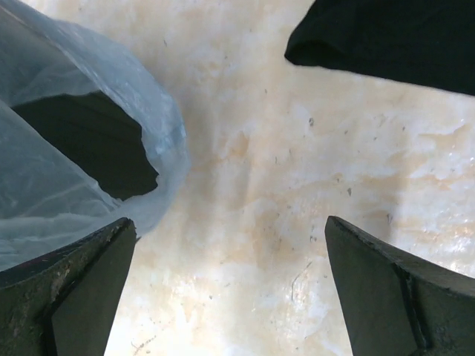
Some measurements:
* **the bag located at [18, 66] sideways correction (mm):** left: 105
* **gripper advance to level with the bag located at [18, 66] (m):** 0.065
